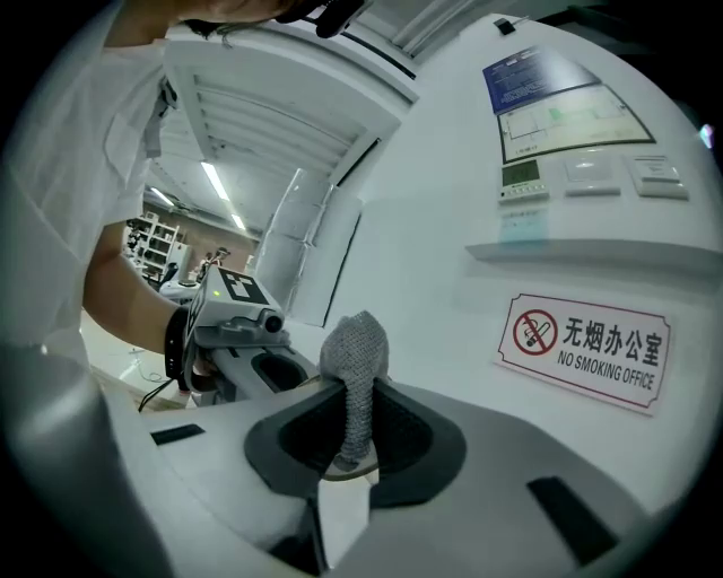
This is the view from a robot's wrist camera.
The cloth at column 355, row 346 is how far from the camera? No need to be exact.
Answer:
about 4 in
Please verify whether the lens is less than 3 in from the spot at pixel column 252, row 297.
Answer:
no
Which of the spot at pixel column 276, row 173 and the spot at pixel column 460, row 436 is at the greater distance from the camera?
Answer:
the spot at pixel column 276, row 173
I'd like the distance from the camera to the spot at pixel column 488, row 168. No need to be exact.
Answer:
about 10 in
